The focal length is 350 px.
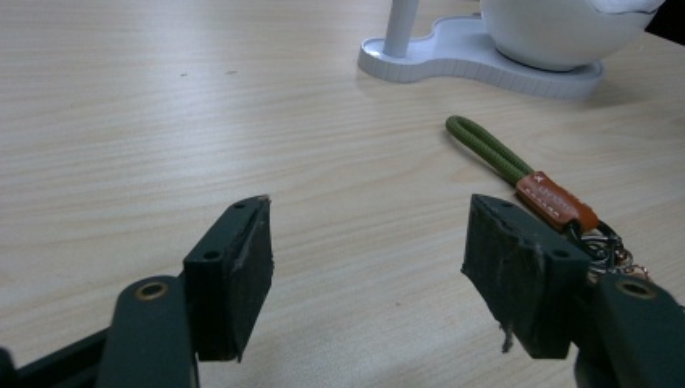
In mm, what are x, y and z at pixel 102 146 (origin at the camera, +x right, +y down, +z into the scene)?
(-126, -25, 182)

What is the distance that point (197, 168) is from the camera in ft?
0.588

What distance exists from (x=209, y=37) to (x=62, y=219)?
21.3 centimetres

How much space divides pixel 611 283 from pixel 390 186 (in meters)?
0.131

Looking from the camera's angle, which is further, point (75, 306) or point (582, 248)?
point (582, 248)

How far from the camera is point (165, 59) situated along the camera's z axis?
262 mm

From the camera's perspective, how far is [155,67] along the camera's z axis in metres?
0.252

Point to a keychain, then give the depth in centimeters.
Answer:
(535, 181), 19.0 centimeters

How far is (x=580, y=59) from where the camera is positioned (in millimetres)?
288

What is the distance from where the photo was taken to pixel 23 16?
28.3 cm

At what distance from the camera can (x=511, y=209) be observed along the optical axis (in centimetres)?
9.0

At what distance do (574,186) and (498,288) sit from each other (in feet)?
0.546

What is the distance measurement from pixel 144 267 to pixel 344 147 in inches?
4.79

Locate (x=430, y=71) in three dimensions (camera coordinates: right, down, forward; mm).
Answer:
(75, -104, 298)

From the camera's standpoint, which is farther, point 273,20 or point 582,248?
point 273,20

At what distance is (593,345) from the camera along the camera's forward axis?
0.062 m

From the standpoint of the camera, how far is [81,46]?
260mm
